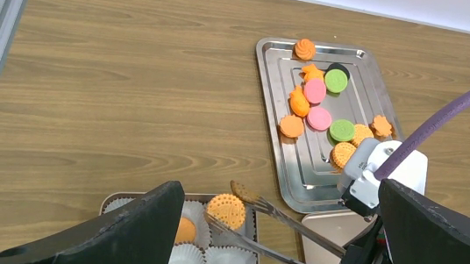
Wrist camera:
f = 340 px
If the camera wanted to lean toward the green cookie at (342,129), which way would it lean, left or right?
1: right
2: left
1: right
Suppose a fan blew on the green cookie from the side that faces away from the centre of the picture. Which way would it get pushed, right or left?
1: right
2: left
2: left
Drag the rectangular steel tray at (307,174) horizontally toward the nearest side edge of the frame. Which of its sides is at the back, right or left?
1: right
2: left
2: left
